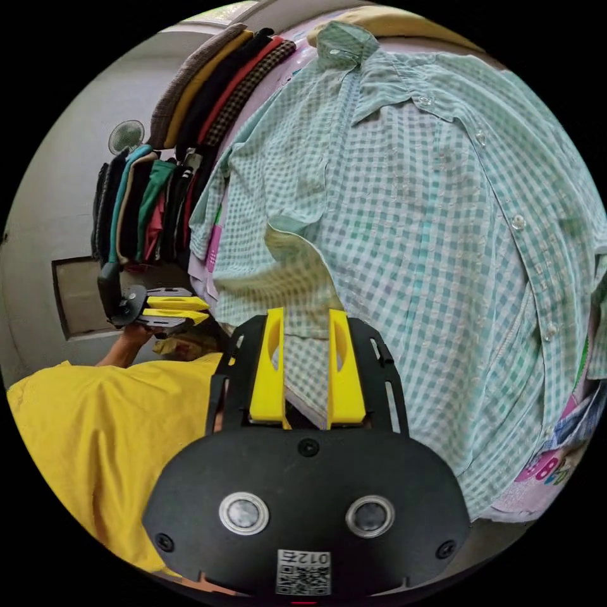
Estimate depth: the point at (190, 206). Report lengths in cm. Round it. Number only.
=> 54
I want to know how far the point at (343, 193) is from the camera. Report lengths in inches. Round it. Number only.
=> 8
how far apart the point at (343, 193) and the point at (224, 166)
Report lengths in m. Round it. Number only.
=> 0.39
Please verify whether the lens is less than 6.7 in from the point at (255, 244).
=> No
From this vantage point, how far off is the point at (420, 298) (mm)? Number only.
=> 149
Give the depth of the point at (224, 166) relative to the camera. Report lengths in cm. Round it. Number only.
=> 36
